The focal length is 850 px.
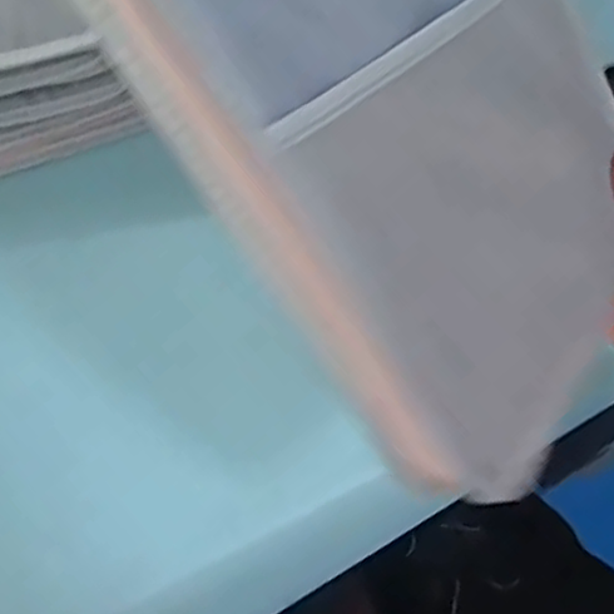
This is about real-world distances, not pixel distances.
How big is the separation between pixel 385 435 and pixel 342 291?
5.8 cm

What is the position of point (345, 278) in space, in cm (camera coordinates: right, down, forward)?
(1.3, -1.0, 29.2)

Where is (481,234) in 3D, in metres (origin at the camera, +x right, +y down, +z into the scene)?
(0.071, -0.030, 0.345)

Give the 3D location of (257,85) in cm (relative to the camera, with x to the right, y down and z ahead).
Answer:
(-1.6, -7.1, 26.9)

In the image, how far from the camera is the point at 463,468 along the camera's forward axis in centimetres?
30.2

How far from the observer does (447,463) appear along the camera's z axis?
11.89 inches

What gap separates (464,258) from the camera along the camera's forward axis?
0.337m

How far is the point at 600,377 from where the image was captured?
0.520m

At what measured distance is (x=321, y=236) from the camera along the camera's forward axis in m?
0.288

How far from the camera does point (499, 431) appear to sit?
31.3 cm

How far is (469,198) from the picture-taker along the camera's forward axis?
13.51 inches

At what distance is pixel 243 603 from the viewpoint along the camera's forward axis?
54.8cm

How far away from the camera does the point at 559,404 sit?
0.338 meters
